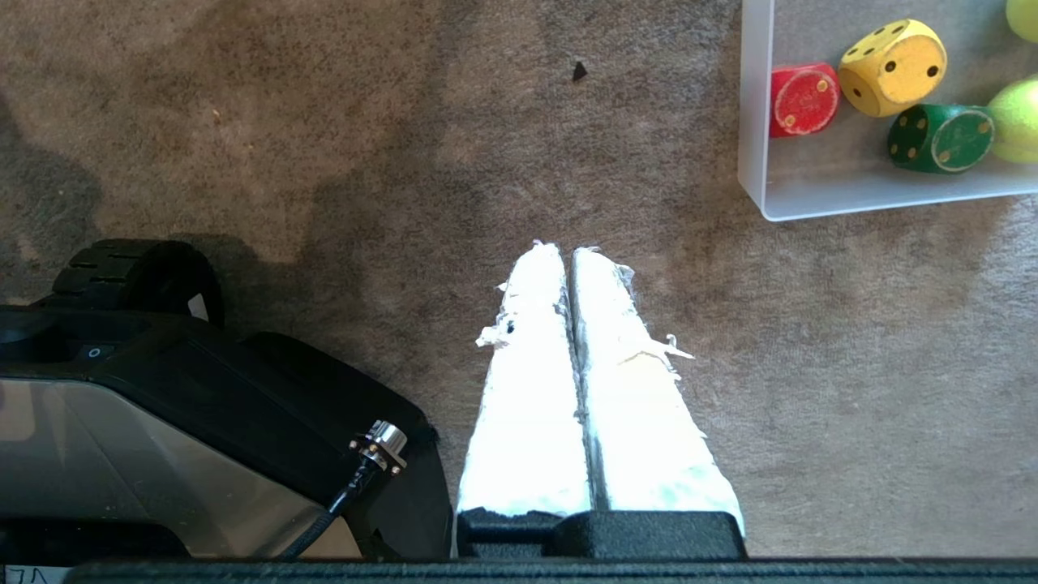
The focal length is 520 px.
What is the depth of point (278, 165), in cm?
45.1
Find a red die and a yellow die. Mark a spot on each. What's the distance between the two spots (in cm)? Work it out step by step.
Red die: pixel (804, 98), depth ~ 36.9 cm
Yellow die: pixel (891, 66), depth ~ 36.3 cm
Offset across the image ~ 6.2 cm
Depth offset = 36.9 - 36.3 = 0.6 cm
Total distance = sqrt(offset across the image**2 + depth offset**2) = sqrt(6.2**2 + 0.6**2) = 6.2 cm
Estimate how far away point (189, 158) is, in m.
0.451
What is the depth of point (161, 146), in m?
0.448
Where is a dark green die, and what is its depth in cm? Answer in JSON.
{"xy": [940, 137], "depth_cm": 37.7}
